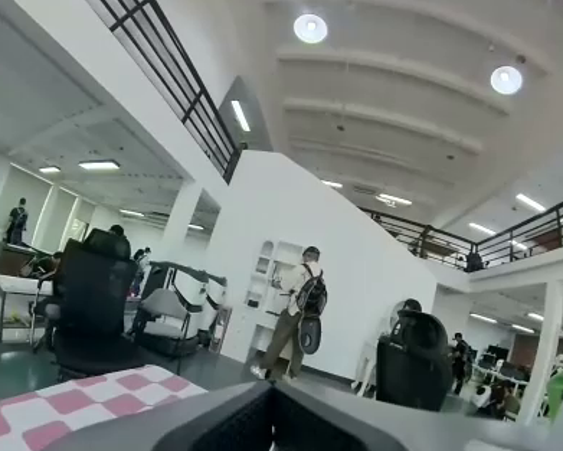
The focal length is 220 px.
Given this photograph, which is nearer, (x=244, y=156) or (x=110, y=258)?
(x=110, y=258)

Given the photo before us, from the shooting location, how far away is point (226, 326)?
2720 millimetres

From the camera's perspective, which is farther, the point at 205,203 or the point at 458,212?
the point at 458,212

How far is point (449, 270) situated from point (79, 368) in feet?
20.38

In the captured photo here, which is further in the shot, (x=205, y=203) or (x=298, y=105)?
(x=298, y=105)

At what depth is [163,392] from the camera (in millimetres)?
380

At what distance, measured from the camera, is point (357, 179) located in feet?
26.66

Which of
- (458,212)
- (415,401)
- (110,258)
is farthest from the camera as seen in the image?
(458,212)

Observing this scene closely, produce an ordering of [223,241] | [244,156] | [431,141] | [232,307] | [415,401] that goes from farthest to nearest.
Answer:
[431,141] > [244,156] > [223,241] > [232,307] > [415,401]

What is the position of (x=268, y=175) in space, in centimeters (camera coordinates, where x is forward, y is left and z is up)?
(410.2, 23.6, 94.3)

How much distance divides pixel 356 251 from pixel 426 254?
2.88 metres

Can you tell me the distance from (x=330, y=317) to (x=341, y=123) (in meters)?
5.43

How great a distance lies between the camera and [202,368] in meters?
1.98

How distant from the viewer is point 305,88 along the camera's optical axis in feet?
18.54

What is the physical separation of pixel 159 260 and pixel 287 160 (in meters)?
2.85

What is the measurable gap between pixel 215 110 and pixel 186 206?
1781 mm

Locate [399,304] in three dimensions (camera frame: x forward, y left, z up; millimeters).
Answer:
(3037, -1892, -1175)

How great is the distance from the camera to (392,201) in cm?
785.1

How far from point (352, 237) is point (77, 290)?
350.9 centimetres

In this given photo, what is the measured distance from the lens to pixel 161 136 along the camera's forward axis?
94.77 inches

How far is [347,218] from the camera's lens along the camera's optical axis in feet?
11.92

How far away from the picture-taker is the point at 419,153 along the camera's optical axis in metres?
5.84

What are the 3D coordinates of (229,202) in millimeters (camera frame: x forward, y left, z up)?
(4002, 947, 441)
